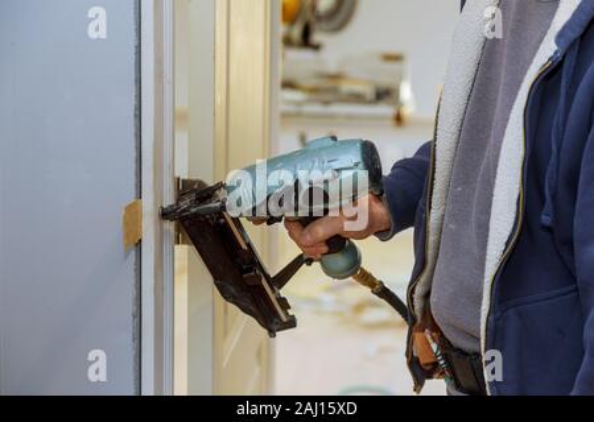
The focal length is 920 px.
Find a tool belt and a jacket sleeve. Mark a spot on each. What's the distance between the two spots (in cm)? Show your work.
Tool belt: pixel (448, 359), depth ≈ 108.6 cm
Jacket sleeve: pixel (405, 190), depth ≈ 118.2 cm
Offset in the image plane ≈ 20.6 cm
Depth offset = 118.2 − 108.6 = 9.6 cm
Total distance = √(offset in the image plane² + depth offset²) = √(20.6² + 9.6²) = 22.7 cm
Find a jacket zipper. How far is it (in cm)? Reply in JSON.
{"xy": [520, 215], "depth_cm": 91.9}
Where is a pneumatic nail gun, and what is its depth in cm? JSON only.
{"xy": [275, 203], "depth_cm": 108.2}
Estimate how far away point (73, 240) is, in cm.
102.6
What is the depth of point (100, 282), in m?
1.040
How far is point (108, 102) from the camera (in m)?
1.016
